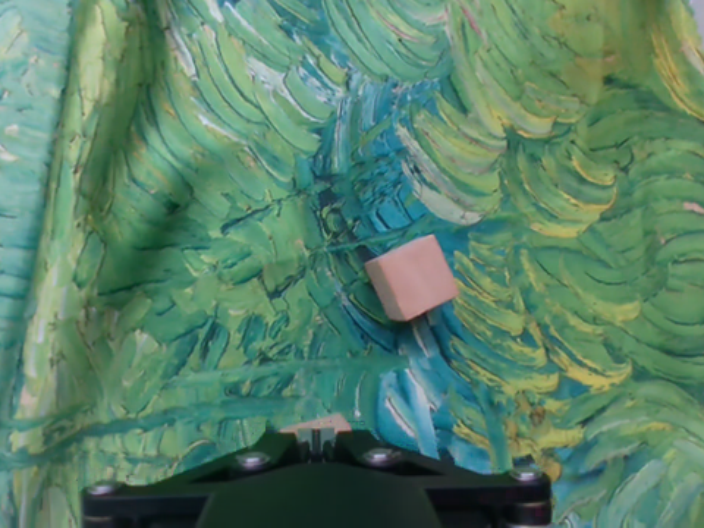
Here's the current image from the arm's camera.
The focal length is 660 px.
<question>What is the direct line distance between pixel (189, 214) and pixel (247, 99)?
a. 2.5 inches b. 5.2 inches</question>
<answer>a</answer>
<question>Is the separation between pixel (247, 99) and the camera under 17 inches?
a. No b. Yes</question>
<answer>b</answer>
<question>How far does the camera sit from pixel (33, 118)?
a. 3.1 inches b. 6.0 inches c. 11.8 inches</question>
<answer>c</answer>
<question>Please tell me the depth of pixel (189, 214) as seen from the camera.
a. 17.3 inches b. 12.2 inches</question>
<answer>b</answer>
